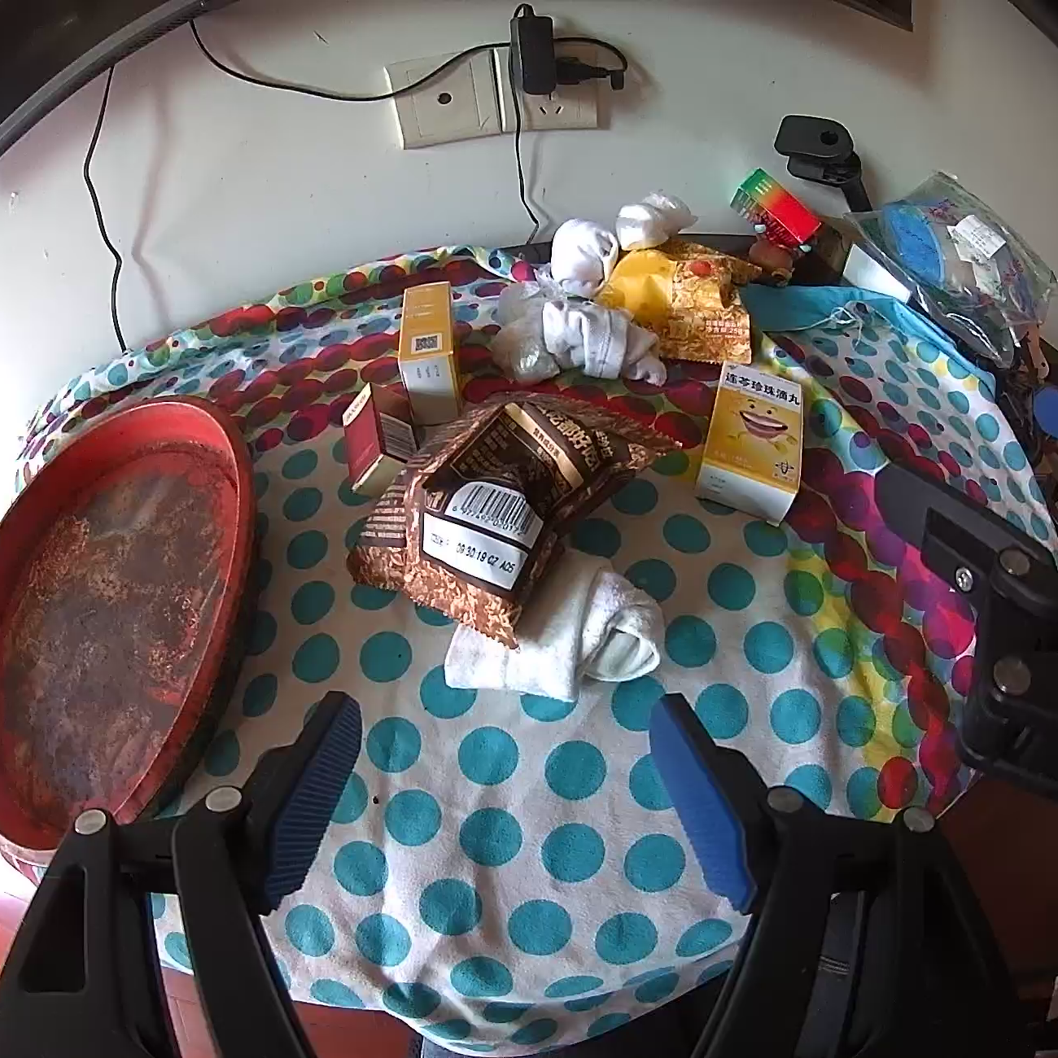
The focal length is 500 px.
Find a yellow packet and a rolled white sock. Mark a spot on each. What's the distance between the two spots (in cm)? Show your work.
Yellow packet: pixel (681, 305), depth ~ 28.5 cm
Rolled white sock: pixel (578, 635), depth ~ 16.9 cm
Difference in the image plane ~ 21.7 cm
Depth difference = 28.5 - 16.9 = 11.6 cm
Total distance = sqrt(difference in the image plane**2 + depth difference**2) = sqrt(21.7**2 + 11.6**2) = 24.6 cm
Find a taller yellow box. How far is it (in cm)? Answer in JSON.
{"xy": [428, 351], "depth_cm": 25.0}
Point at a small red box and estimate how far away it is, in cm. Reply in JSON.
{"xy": [377, 439], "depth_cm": 24.3}
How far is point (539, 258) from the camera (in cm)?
39.1
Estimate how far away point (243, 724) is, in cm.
20.8
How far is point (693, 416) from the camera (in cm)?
27.7
